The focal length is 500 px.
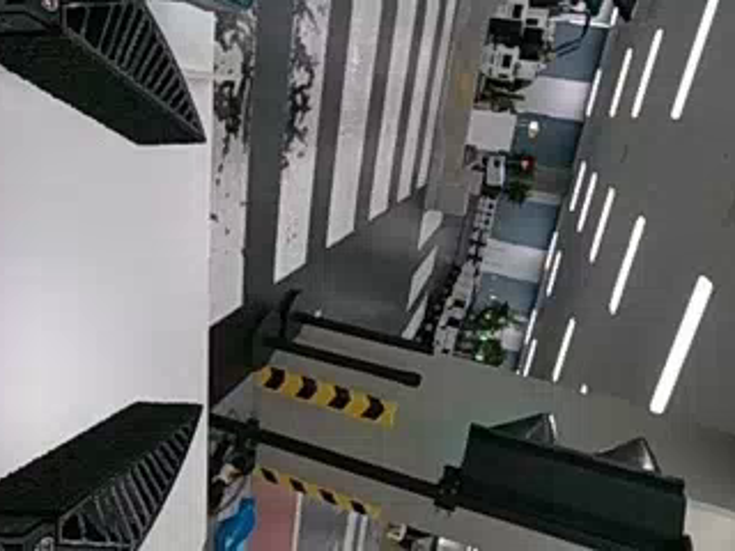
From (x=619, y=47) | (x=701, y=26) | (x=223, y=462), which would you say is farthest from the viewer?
(x=619, y=47)

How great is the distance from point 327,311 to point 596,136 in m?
9.481

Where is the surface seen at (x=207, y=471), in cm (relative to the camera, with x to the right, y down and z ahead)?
(-77.9, 96.2, 245.1)

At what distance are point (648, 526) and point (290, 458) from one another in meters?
1.876

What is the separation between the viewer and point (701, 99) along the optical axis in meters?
4.776

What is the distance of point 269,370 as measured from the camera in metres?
2.765

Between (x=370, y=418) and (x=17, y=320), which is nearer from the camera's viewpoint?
(x=17, y=320)

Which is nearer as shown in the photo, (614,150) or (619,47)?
(614,150)

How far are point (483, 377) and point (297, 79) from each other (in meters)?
2.008

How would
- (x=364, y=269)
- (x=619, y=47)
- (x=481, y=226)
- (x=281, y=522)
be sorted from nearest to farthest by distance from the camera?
(x=281, y=522) → (x=364, y=269) → (x=619, y=47) → (x=481, y=226)

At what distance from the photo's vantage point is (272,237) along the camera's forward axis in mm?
2576

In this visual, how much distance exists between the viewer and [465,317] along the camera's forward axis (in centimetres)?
1074.3

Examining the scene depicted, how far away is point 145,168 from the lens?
0.536m

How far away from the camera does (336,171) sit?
3240mm

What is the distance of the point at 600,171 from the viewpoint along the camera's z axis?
30.991ft

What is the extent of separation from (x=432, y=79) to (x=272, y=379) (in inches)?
156.00

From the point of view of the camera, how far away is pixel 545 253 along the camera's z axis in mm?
14494

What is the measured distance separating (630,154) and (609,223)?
1.075 m

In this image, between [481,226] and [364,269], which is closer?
[364,269]

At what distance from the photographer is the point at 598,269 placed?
7.604 metres

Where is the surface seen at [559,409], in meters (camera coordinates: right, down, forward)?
(1.092, 0.767, 2.803)

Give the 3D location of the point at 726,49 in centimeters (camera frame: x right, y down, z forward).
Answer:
(328.8, -207.5, 441.2)

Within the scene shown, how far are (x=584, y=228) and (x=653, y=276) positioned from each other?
4903 millimetres
